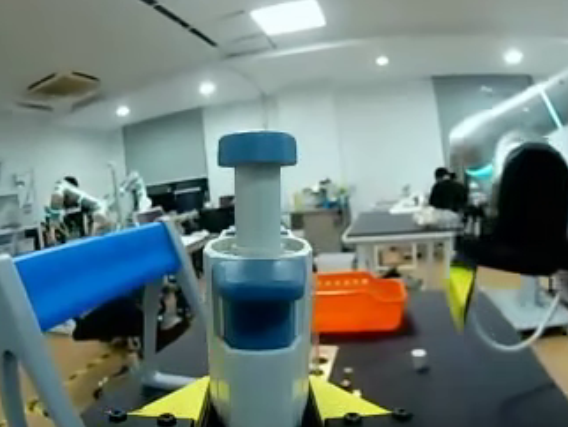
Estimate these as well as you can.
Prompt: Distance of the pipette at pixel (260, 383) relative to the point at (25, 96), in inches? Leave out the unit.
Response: 195.0

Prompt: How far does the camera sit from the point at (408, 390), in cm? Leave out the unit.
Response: 47.3

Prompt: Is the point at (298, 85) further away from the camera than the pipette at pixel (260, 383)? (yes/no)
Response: yes

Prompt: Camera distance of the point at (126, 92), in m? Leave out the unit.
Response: 4.365

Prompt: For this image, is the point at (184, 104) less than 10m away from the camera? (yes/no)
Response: yes

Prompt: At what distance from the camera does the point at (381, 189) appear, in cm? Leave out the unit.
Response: 542.4

